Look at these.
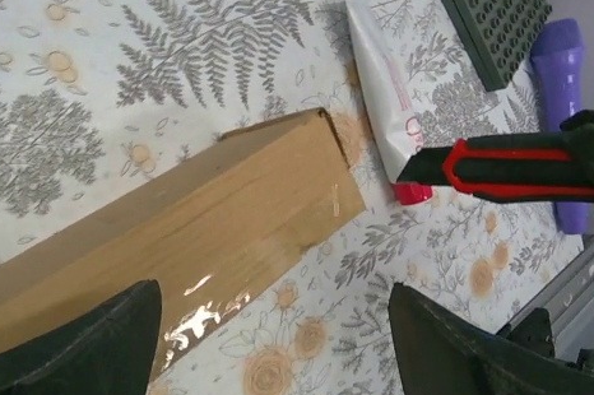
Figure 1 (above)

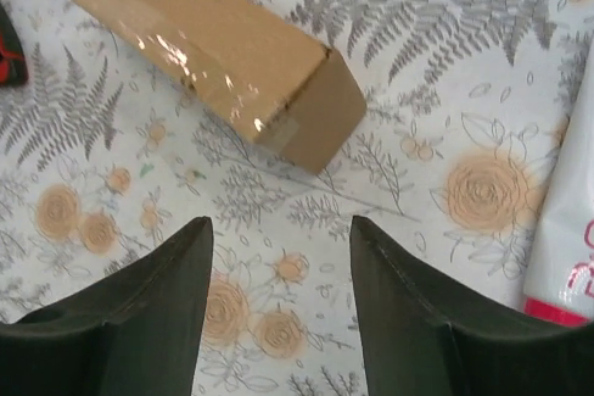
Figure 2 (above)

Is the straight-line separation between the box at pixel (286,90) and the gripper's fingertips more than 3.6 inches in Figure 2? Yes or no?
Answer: no
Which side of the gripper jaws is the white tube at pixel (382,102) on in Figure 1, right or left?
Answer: right
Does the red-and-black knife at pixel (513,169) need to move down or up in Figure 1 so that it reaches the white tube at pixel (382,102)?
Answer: up
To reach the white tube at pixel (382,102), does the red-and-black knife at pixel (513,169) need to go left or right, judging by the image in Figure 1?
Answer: left
